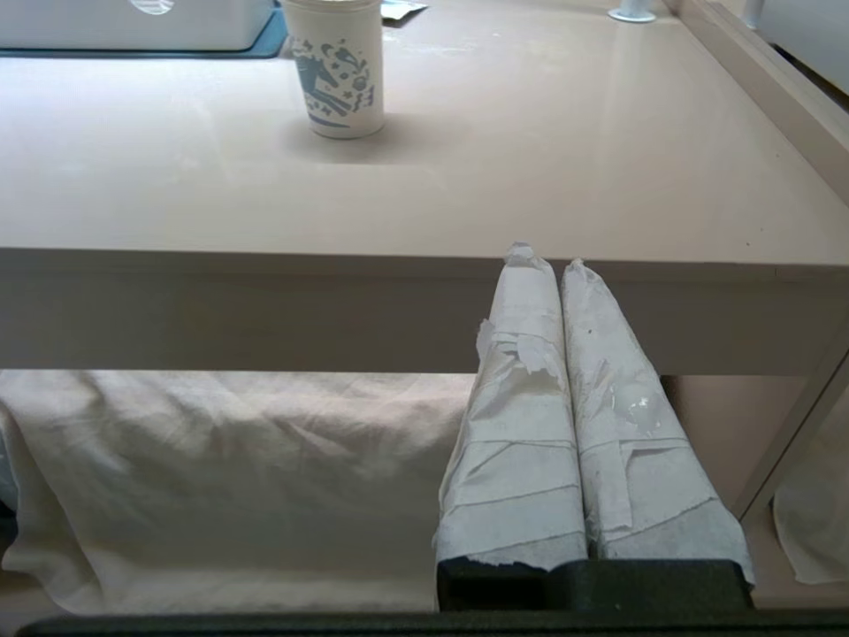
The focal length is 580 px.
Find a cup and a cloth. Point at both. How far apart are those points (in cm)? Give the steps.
Cup: pixel (350, 60), depth: about 37.4 cm
Cloth: pixel (228, 489), depth: about 63.6 cm
Difference in the image plane: about 41.6 cm
Depth difference = 63.6 - 37.4 = 26.2 cm
Total distance = sqrt(difference in the image plane^2 + depth difference^2) = sqrt(41.6^2 + 26.2^2) = 49.2 cm
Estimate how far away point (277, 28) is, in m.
0.56
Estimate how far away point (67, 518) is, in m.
0.63
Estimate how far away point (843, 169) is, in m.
0.38
